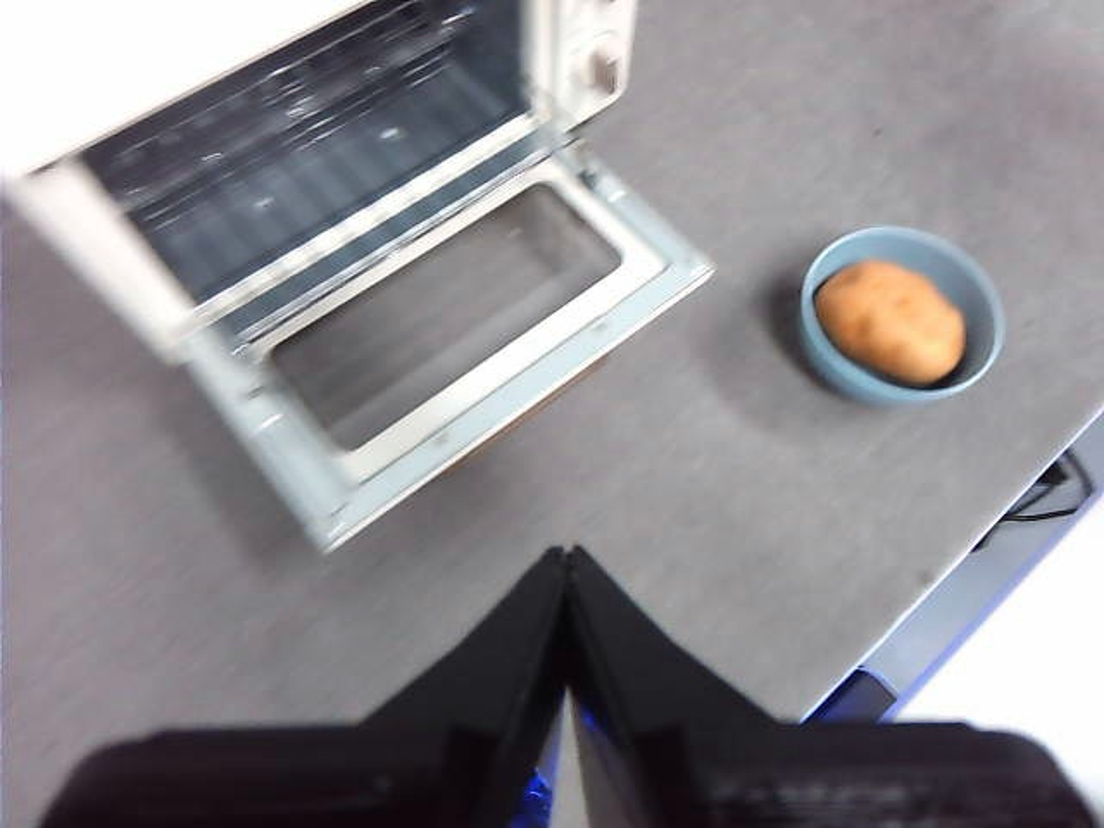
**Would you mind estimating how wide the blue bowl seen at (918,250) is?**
My estimate is 4.8 in.

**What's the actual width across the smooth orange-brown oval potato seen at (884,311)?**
About 3.6 in, judging by the image.

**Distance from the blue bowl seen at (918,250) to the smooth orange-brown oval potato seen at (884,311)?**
They're about 2.5 in apart.

